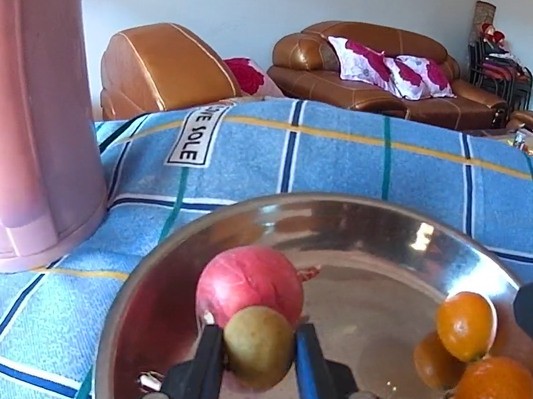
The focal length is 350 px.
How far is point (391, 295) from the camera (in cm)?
21.2
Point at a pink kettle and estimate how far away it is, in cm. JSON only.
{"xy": [4, 99], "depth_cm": 10.8}
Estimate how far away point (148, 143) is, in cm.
29.6
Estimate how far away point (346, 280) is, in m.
0.219
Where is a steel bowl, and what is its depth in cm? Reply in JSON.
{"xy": [470, 243], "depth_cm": 20.0}
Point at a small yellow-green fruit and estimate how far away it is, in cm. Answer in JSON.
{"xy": [260, 354], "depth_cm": 10.8}
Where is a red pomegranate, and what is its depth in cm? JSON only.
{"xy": [249, 282], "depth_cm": 15.0}
